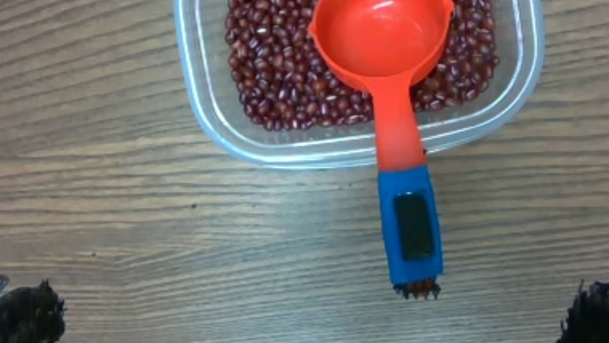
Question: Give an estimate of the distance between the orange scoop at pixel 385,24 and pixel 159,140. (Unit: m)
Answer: 0.156m

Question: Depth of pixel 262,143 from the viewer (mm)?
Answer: 242mm

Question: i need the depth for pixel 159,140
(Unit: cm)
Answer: 32.3cm

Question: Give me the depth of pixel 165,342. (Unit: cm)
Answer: 34.4cm

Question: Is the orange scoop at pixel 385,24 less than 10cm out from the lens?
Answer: Nope

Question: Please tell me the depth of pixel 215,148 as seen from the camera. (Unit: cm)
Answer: 31.8cm

